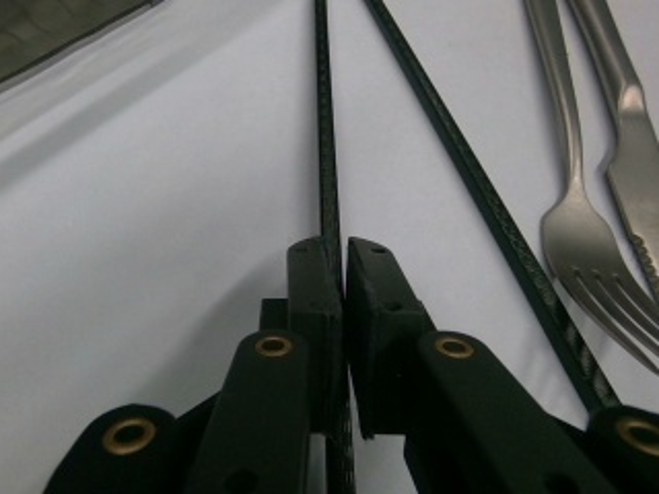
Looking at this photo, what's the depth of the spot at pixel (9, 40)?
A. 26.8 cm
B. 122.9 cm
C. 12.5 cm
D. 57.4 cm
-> C
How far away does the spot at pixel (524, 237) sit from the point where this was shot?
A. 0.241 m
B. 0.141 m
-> B
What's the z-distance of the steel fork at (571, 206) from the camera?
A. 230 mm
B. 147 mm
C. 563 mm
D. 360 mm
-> B
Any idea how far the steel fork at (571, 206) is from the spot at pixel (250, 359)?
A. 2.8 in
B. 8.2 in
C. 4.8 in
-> C
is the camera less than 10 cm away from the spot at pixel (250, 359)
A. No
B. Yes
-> B
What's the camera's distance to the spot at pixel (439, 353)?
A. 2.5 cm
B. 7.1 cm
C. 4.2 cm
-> B
